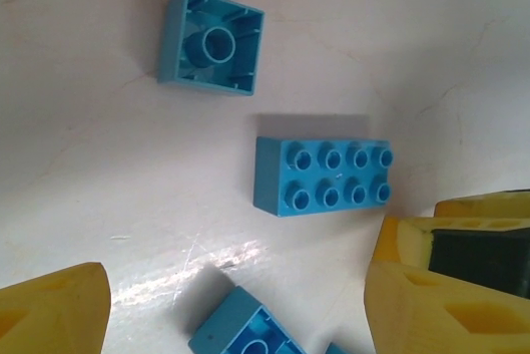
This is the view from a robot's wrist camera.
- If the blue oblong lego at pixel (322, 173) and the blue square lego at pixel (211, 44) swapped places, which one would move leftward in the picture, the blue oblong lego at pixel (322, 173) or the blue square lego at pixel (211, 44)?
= the blue oblong lego
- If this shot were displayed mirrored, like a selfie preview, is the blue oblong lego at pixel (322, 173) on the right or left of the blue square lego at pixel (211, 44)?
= left
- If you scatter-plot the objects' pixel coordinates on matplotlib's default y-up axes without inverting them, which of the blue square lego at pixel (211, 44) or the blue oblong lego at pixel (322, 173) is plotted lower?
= the blue square lego
